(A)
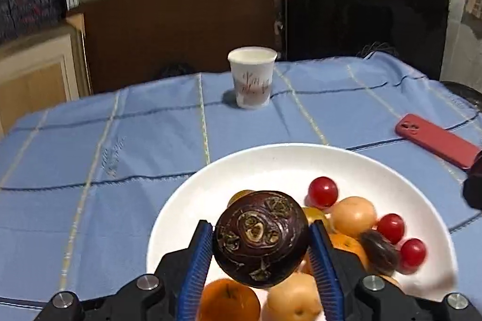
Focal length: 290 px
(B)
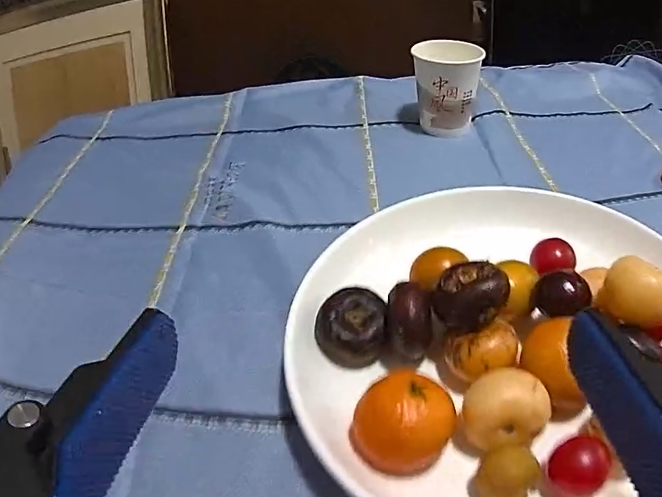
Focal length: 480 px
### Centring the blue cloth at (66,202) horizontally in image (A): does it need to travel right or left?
right

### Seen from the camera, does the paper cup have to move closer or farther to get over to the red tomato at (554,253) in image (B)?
closer

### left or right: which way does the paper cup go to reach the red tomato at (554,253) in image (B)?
right

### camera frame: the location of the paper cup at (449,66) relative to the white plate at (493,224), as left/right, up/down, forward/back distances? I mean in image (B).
left 1.4 centimetres, up 13.7 centimetres, forward 10.0 centimetres

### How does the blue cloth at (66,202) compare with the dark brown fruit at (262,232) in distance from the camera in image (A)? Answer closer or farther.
farther

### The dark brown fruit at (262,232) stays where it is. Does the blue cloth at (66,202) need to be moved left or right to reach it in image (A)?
right

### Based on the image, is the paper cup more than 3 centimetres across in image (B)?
yep

